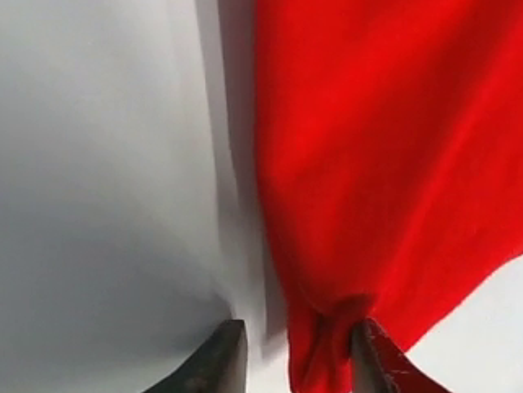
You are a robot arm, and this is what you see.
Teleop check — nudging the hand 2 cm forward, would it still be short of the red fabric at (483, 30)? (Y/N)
Y
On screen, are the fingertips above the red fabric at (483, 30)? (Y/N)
N
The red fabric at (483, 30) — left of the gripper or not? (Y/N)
N
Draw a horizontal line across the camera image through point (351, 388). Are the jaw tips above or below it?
above
